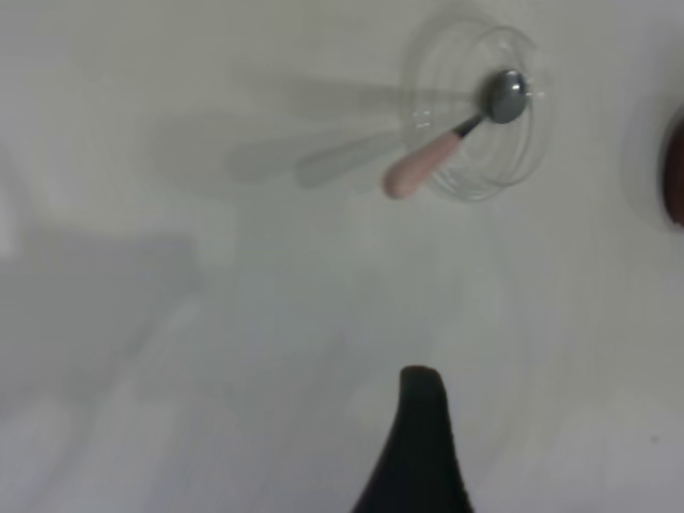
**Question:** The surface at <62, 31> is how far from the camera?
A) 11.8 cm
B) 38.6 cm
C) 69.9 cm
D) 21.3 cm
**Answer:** D

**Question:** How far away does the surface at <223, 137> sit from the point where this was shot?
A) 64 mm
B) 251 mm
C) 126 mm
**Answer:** B

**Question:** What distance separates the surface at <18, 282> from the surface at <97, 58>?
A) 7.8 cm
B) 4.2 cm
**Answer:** A

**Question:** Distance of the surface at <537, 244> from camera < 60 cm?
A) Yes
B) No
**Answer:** A

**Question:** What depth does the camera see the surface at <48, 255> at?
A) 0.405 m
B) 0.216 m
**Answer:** B

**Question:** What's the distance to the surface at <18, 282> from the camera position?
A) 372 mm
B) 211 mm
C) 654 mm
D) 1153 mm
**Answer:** B

